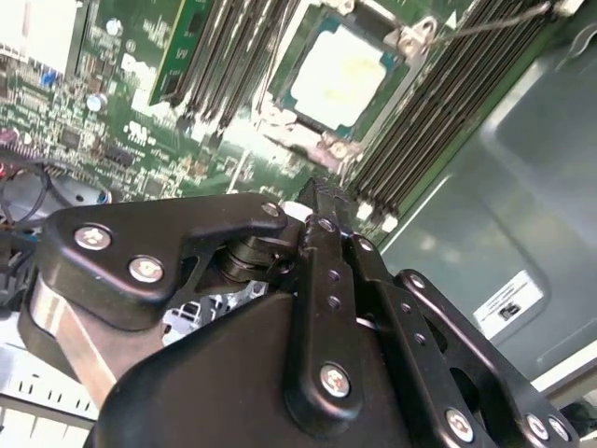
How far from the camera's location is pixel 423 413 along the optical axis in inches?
2.61

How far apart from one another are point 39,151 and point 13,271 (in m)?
0.084

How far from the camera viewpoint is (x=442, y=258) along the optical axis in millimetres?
210

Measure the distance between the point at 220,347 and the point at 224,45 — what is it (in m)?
0.183

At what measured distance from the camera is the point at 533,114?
19.5 centimetres

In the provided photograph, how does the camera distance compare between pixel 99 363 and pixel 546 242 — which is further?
pixel 546 242

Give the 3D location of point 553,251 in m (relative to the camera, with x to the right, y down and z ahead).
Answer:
(0.105, 0.012, 0.149)

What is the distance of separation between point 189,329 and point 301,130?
138mm

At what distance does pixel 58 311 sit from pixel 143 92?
0.184 meters

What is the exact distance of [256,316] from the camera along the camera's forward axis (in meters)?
0.076

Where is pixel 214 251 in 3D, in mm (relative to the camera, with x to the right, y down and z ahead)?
(-22, 8, 99)

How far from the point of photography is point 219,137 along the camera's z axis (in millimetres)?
225

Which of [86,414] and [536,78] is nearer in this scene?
[536,78]

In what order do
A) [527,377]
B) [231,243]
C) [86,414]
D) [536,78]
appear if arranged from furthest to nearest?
[86,414] → [536,78] → [527,377] → [231,243]

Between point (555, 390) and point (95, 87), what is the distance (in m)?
0.264

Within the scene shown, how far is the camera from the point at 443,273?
20.4 cm

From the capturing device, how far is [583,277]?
13.4 cm

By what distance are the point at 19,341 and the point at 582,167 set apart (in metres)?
0.315

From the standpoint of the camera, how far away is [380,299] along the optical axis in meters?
0.096

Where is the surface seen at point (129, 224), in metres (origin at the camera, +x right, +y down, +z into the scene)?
(-0.035, 0.000, 0.078)

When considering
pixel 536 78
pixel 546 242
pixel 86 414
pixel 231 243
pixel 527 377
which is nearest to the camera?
pixel 231 243

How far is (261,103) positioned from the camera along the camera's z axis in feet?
0.715

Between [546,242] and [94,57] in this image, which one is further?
[94,57]
